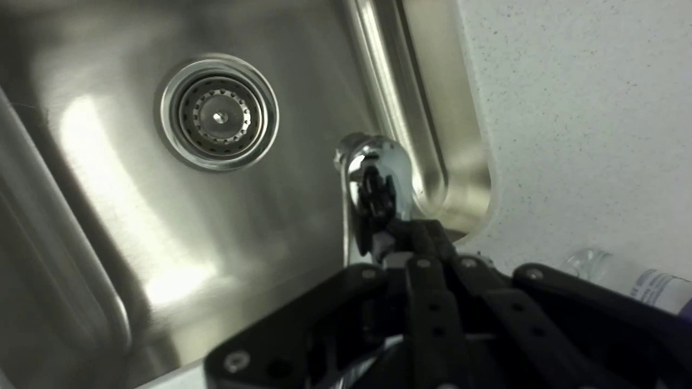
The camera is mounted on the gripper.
- the drain at (219,108) measured width: 11.5 centimeters
